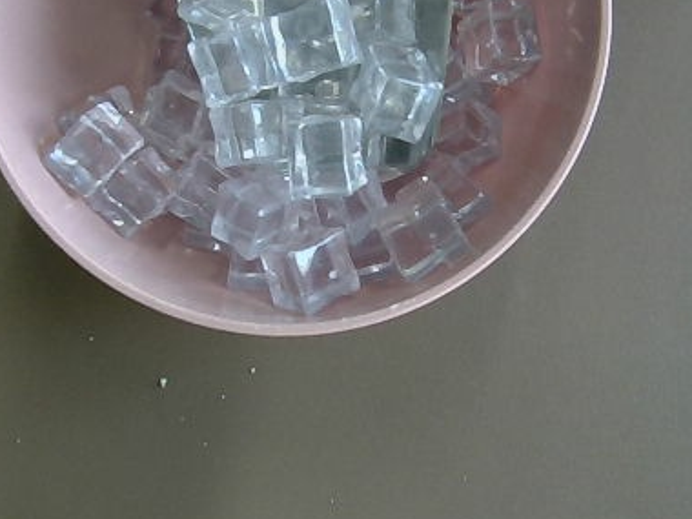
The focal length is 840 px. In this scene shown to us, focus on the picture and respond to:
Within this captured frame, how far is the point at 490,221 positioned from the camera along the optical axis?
277 millimetres

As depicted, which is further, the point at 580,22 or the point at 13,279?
the point at 13,279

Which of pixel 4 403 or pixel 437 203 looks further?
pixel 4 403

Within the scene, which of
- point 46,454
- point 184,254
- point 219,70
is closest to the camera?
point 219,70

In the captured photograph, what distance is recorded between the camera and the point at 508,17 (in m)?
0.30

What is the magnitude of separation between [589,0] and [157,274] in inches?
6.48

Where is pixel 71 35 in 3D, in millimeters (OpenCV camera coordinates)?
(-101, -82, 304)

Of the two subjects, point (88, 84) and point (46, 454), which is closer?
point (88, 84)

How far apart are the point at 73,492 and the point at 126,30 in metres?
0.19

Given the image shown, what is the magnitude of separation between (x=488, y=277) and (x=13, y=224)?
20.1 centimetres

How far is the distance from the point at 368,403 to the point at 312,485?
0.04 metres

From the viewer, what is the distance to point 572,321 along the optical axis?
35.3cm

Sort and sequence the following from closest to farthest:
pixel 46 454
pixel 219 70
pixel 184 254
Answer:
pixel 219 70
pixel 184 254
pixel 46 454

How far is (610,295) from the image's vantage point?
353 millimetres

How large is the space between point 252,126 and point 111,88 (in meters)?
0.09

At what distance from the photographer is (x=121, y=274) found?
0.26 meters

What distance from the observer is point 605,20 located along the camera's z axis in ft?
0.85

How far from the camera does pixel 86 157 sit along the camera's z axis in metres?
0.28

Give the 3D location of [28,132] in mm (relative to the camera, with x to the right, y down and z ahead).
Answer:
(-105, -42, 274)

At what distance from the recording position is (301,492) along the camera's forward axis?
0.35 m

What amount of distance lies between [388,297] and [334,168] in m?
0.04

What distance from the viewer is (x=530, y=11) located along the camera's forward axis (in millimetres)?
302

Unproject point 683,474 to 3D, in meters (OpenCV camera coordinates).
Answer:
(0.137, 0.087, 0.350)
